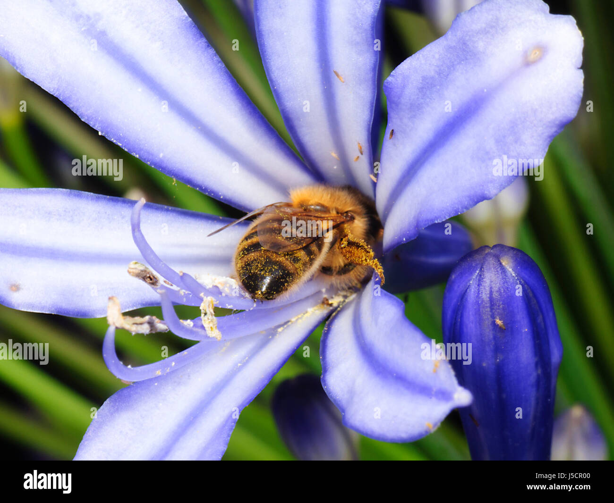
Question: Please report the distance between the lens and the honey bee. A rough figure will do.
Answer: Roughly 8 cm from the viewpoint.

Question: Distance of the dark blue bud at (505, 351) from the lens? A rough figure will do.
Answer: Close to 8 cm.

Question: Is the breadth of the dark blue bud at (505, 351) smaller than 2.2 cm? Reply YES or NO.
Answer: YES

